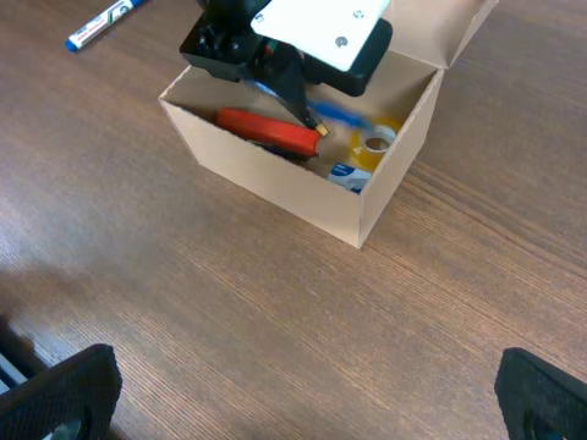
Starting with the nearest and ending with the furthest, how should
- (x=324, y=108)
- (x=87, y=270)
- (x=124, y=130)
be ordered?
(x=87, y=270)
(x=324, y=108)
(x=124, y=130)

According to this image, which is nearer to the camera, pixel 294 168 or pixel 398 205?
pixel 294 168

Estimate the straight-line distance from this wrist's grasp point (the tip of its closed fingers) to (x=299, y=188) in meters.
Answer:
0.232

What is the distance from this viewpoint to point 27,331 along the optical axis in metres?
0.371

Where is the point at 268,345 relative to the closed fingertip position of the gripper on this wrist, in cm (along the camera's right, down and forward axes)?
(-2.4, 7.1, 24.1)

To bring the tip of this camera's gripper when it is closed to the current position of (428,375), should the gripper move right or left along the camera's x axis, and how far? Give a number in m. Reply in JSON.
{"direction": "right", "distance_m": 0.103}

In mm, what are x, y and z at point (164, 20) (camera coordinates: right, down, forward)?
(-169, -262, 523)

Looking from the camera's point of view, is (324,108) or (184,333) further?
(324,108)

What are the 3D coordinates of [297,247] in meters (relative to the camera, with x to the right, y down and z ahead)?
(0.004, 0.025, 0.368)

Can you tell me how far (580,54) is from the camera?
1.368ft

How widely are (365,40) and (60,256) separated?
35.1 centimetres

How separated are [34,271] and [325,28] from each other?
1.174 feet

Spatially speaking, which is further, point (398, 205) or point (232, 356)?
point (398, 205)

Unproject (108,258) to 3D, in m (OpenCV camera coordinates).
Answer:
(-0.179, 0.037, 0.390)

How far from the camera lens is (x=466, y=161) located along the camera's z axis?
0.381 m

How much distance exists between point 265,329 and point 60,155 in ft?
1.012

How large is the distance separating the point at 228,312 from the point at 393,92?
9.77 inches

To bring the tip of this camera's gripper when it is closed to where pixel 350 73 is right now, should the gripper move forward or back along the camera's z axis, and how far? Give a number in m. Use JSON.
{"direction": "forward", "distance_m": 0.135}

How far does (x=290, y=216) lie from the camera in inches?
15.06

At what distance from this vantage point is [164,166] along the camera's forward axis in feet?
1.398

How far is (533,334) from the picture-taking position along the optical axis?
1.017 ft

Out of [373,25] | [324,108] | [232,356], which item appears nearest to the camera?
[373,25]

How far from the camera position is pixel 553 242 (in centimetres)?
33.8

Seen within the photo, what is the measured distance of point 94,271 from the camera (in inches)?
15.21

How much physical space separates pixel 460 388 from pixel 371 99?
0.269 meters

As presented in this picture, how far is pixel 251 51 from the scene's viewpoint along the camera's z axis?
0.243m

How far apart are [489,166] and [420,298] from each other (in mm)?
151
